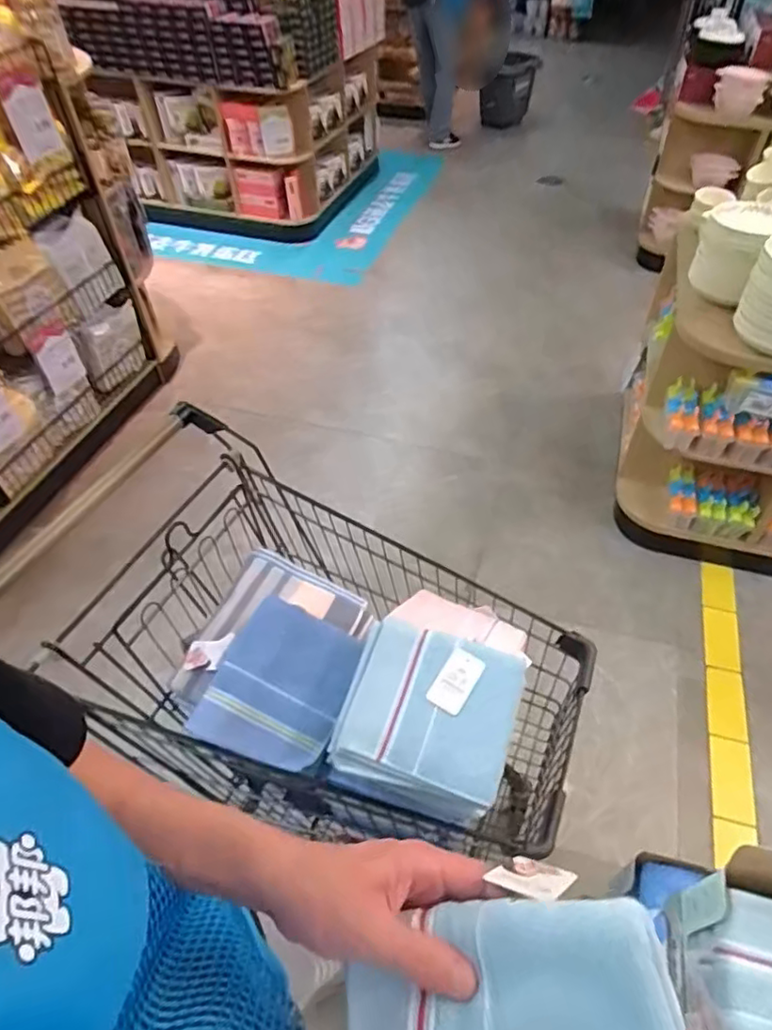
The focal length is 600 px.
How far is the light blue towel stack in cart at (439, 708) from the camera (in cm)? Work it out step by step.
Opposite edges: (453, 635), (400, 808)
True span ≈ 21.1 cm
Span in pixels = √((453 − 400)² + (808 − 635)²) = 181 px
Distance = focal length × true span ÷ span in pixels = 600 × 21.1 ÷ 181 = 69.9 cm
